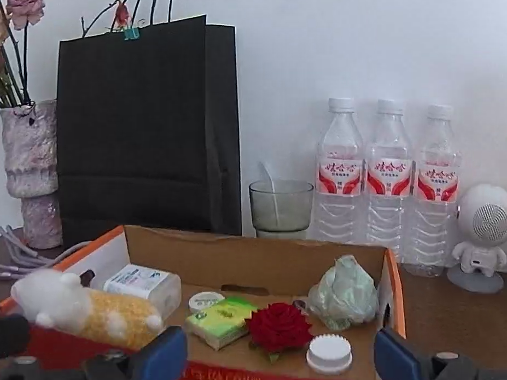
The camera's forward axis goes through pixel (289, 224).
Query: In the camera's frame, with x forward, y right, z down, what is the (x, y, z) position of the red rose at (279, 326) in m?
Result: [0.353, -0.002, 0.078]
